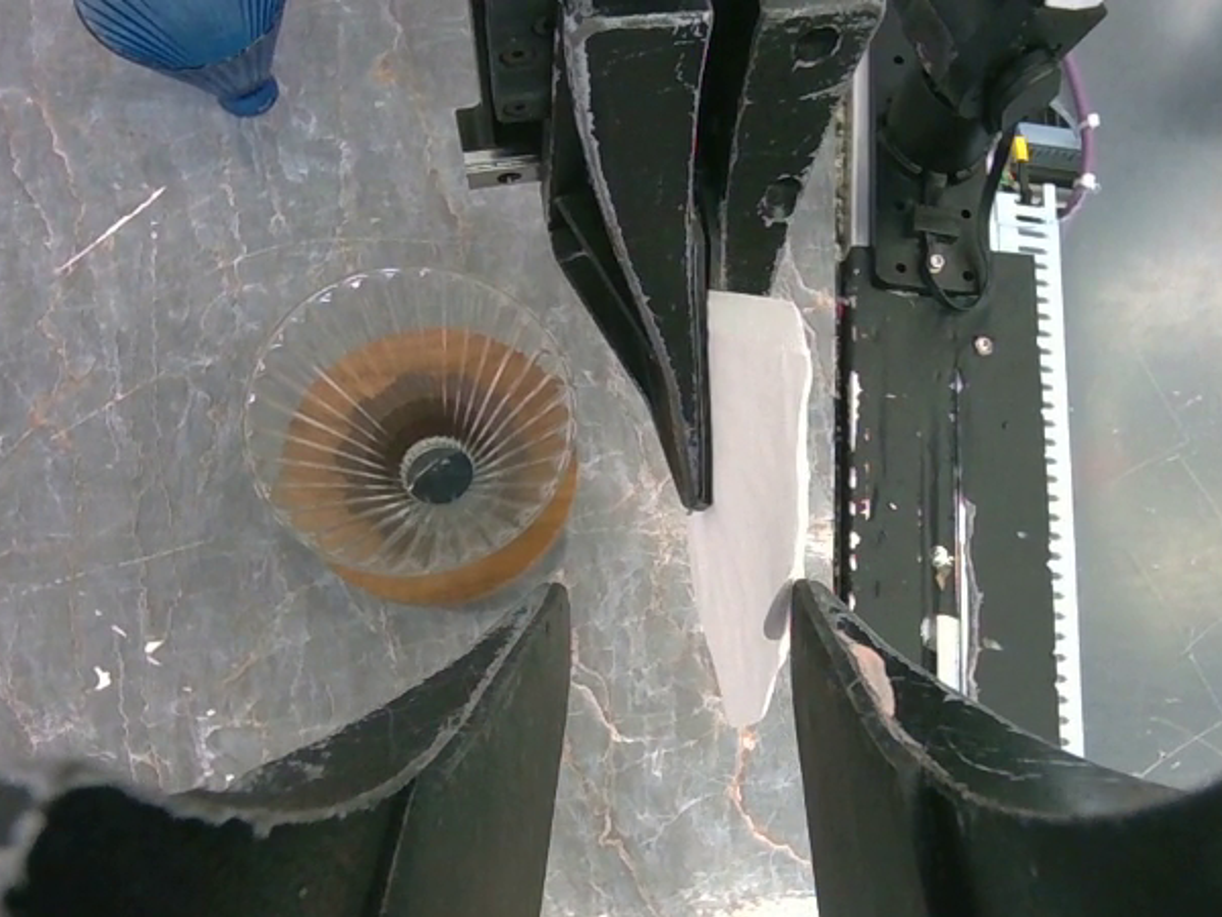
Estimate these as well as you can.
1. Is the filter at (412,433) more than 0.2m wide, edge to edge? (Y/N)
N
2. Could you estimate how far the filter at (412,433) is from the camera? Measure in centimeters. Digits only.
31
